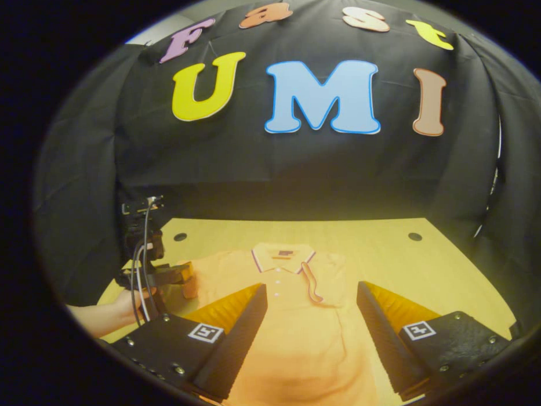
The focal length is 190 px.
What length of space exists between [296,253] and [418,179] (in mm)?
532

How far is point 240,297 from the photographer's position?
11.9cm

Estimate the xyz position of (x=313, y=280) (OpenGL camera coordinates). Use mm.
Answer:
(89, -195, -368)

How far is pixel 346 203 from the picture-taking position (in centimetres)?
60.4

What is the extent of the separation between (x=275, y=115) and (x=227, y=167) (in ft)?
0.815

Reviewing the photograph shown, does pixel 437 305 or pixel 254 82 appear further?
pixel 254 82

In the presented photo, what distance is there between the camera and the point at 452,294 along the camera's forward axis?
0.223 m

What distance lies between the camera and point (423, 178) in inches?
19.71

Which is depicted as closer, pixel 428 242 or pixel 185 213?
pixel 428 242

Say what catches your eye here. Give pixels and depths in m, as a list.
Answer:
- table (449, 274): 0.284 m
- shirt (298, 338): 0.248 m

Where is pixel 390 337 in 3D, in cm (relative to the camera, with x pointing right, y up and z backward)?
(5.4, -7.7, -5.3)

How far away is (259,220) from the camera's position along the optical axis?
0.687 meters

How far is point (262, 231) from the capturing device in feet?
2.009

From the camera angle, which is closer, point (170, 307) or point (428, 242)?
point (170, 307)

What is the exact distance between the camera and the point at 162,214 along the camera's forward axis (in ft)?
2.387

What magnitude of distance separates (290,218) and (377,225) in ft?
1.056

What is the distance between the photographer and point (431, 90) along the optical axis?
0.323 m

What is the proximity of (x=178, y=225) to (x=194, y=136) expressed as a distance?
15.12 inches
